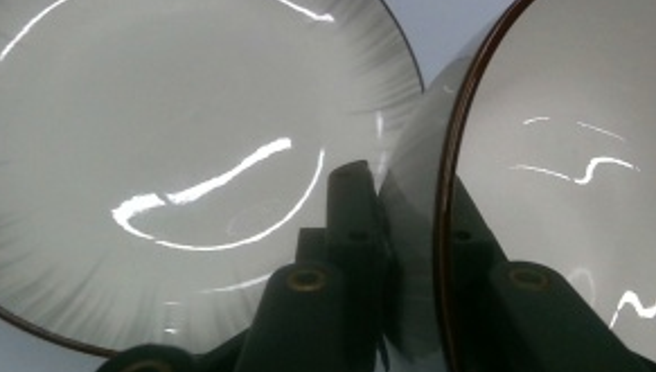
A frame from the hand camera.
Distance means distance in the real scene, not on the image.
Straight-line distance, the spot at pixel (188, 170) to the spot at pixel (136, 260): 3.7 centimetres.
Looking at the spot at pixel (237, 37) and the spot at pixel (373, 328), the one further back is the spot at pixel (237, 37).
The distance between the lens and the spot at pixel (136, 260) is 16.9 centimetres.
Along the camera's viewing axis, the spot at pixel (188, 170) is 18.4 centimetres out.
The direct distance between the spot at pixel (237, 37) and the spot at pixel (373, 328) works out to 16.0 centimetres.
